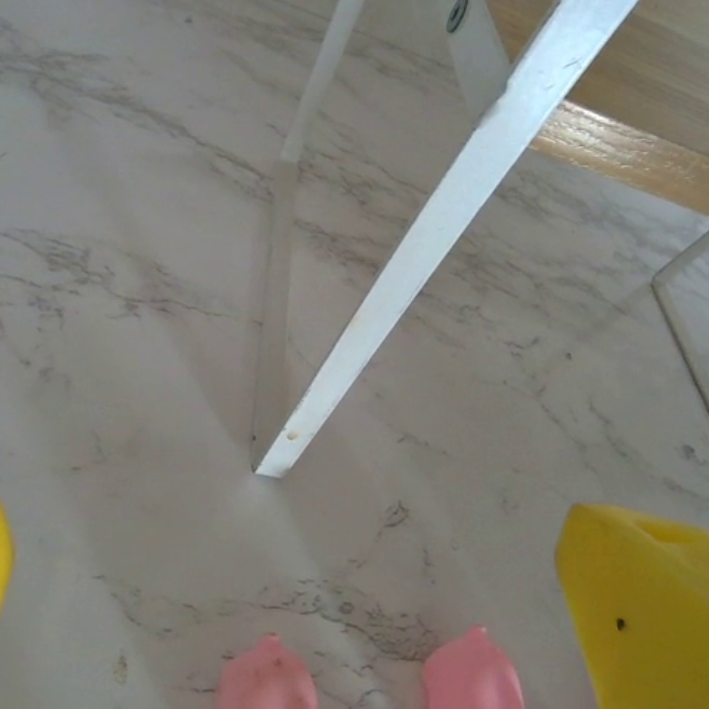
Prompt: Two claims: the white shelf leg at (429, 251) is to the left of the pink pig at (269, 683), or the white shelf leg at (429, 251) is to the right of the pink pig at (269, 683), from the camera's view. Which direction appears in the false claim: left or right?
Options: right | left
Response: left

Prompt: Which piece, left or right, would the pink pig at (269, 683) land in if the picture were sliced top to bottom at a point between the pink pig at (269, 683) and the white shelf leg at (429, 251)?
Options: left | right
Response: left

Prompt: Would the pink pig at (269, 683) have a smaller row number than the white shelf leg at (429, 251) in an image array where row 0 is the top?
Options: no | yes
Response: no

